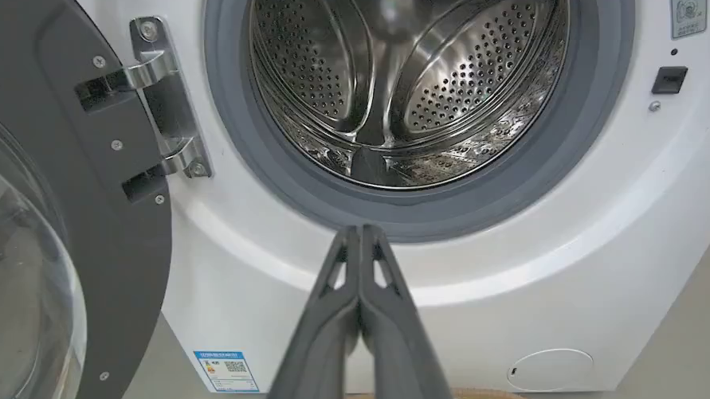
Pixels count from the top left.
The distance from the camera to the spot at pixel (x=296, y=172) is 40.2 centimetres.
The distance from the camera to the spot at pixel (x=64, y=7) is 24.1 centimetres.
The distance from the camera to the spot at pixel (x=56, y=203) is 26.1 centimetres.
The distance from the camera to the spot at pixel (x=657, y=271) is 39.3 centimetres.
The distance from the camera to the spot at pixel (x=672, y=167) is 33.0 centimetres.
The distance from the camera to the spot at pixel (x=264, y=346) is 51.2 centimetres.
